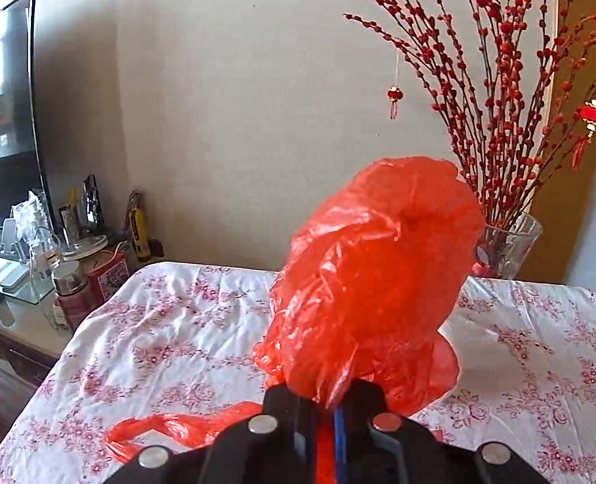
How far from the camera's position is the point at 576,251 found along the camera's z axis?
0.708 m

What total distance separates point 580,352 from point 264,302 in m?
0.330

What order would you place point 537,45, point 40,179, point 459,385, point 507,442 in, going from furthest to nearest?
point 40,179 > point 537,45 > point 459,385 > point 507,442

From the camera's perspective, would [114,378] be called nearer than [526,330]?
Yes

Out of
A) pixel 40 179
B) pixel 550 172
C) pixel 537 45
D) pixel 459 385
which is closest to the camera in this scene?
pixel 459 385

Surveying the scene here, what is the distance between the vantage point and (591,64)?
496 millimetres

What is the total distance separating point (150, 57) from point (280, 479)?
0.925 metres

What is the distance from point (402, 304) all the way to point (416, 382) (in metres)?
0.034

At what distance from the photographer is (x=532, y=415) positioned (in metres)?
0.206

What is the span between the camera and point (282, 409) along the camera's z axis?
8.2 cm

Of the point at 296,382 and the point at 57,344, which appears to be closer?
the point at 296,382

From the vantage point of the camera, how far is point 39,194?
0.775 m

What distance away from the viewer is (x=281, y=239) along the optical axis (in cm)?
88.9

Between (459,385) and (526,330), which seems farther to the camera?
(526,330)

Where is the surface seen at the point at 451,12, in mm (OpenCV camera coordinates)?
(299, -478, 560)

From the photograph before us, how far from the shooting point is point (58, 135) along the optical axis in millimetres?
888

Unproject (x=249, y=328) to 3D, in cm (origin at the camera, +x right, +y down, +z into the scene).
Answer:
(-4.4, 7.5, 30.3)

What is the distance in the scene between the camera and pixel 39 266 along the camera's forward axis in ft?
2.329

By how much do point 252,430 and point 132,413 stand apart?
20.2 cm

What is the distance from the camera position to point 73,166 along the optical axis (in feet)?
3.034

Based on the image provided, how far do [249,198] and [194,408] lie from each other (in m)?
0.670

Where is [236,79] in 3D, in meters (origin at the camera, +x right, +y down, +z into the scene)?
(-0.143, -0.367, 0.731)

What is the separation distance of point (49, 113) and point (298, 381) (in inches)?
47.12
